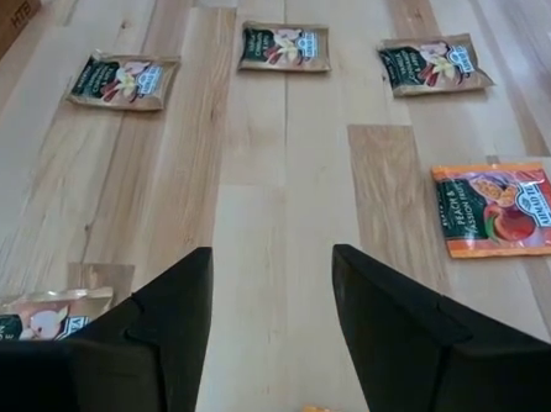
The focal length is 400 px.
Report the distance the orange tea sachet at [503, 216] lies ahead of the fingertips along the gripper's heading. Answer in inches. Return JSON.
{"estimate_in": 4.8}
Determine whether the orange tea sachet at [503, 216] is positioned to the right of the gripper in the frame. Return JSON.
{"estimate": true}
